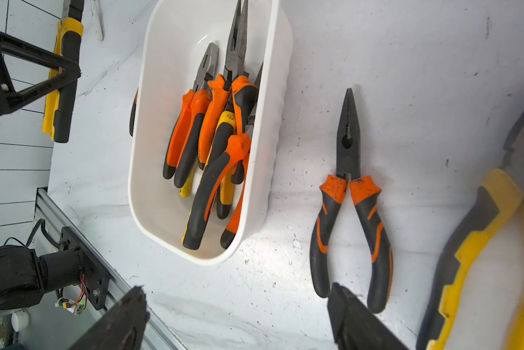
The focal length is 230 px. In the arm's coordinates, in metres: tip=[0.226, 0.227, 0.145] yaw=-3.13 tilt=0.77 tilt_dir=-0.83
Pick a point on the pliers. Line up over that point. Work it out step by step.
Pliers: pixel (366, 191)
Spot straight below the gripper: (313, 246)
Gap right in the image ≈ 0.040 m
Gap up in the image ≈ 0.043 m
Image right, in the arm's axes = (cos(yaw), sin(yaw)) = (cos(-3.13), sin(-3.13)) = (-1.000, -0.012)
Image up, in the arm's axes = (-sin(yaw), cos(yaw)) = (0.012, -1.000)
Move = gap right × image right + gap up × image up = 0.040 × (-1.000, -0.012) + 0.043 × (0.012, -1.000) = (-0.039, -0.043) m
Goal = tip + move = (0.226, 0.227) + (-0.039, -0.043) = (0.187, 0.184) m
Distance to move = √((-0.039)² + (-0.043)²) = 0.058 m
Lined up already (within 0.02 m)? 0.058 ≥ 0.02, so no
